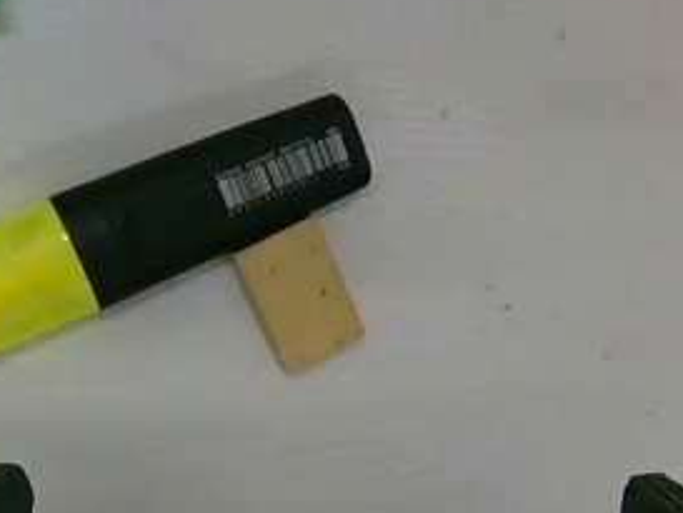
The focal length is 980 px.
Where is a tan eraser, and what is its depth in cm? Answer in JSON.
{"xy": [291, 274], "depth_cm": 23.5}
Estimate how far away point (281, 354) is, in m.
0.24
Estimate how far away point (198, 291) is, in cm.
23.8
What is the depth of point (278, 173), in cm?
22.7
